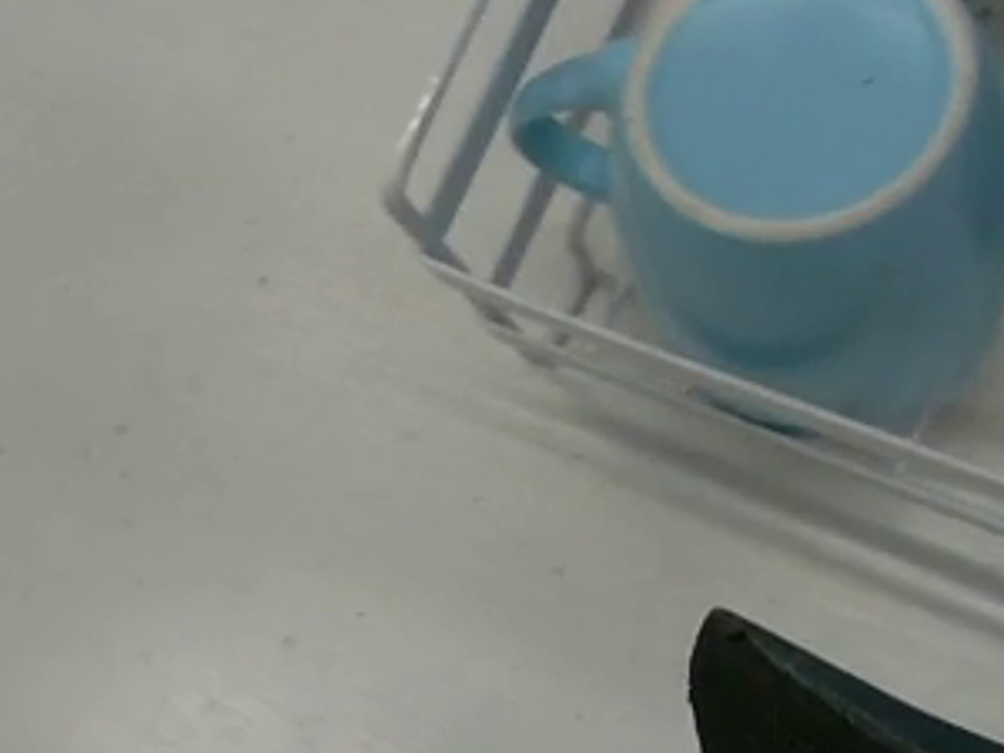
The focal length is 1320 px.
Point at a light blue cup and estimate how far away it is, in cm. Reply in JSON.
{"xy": [808, 172], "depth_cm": 21.8}
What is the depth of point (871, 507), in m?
0.344
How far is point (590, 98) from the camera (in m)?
0.264
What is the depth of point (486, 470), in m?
0.388
